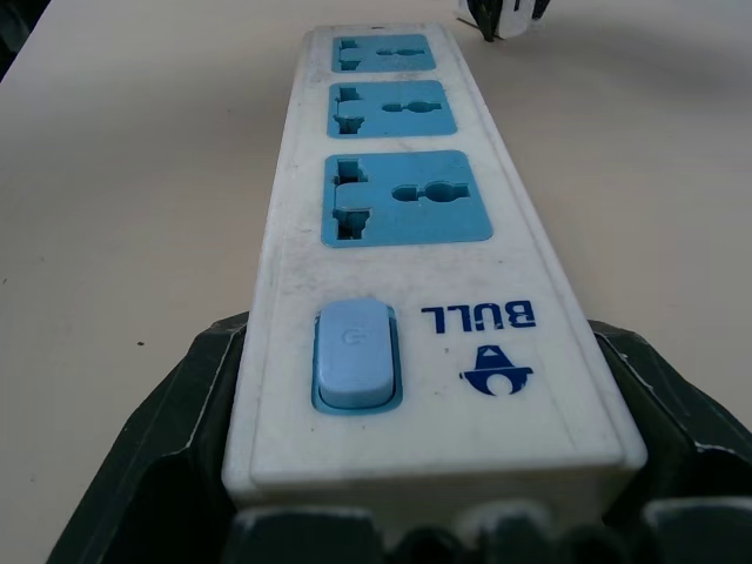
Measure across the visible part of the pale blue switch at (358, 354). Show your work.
Physical size: about 1.1 cm
Edges: (314, 356), (393, 353)
Size in pixels = sqrt((393 - 314)^2 + (356 - 353)^2) = 79 px
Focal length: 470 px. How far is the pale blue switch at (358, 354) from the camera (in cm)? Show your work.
Depth = focal length * physical size / size in pixels = 470 * 1.1 / 79 = 6.5 cm
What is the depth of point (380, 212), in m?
0.09
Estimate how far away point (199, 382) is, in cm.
6.6
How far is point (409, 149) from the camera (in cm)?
10.8
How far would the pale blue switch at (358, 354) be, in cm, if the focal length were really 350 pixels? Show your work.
Depth = focal length * physical size / size in pixels = 350 * 1.1 / 79 = 4.9 cm
